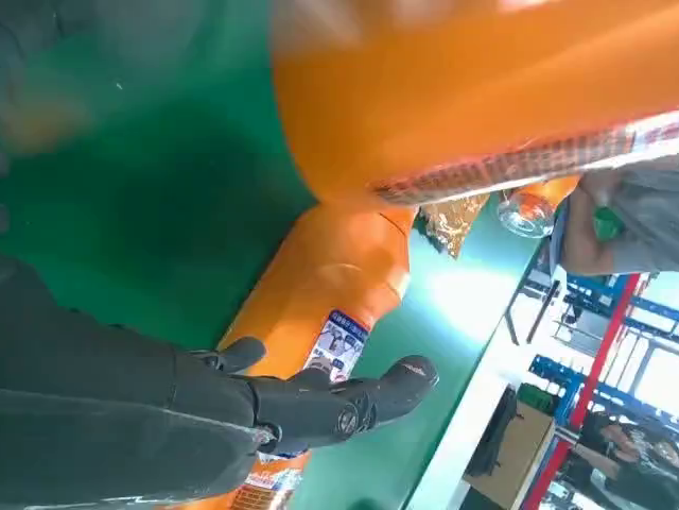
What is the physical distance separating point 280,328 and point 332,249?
0.163 ft

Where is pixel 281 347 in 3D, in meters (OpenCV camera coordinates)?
(-0.028, 0.045, 0.221)

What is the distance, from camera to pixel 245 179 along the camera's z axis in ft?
0.815

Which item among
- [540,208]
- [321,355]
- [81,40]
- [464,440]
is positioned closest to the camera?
[81,40]

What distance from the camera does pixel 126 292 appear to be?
8.44 inches

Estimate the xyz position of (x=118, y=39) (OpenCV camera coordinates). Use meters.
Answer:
(-0.087, -0.084, 0.175)

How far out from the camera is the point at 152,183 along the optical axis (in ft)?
0.677

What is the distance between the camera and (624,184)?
2.790 feet

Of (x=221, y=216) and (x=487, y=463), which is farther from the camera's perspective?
(x=487, y=463)

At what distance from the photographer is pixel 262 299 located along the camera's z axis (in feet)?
0.793

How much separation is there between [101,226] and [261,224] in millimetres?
94

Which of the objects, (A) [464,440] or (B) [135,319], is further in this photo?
(A) [464,440]

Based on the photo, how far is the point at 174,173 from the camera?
0.214 metres

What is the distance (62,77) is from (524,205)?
48.3cm

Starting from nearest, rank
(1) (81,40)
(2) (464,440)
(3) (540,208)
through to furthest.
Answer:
(1) (81,40)
(3) (540,208)
(2) (464,440)

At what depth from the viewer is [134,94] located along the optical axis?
0.613 feet

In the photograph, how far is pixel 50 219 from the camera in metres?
0.178

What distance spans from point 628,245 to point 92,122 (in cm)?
102.8

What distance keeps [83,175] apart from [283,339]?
0.373 feet

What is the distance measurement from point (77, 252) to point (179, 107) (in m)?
0.078

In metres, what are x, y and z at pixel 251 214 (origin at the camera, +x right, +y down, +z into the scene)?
(-0.050, -0.023, 0.261)

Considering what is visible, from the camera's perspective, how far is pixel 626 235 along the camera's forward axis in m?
0.943

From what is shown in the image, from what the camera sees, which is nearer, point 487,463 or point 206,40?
point 206,40
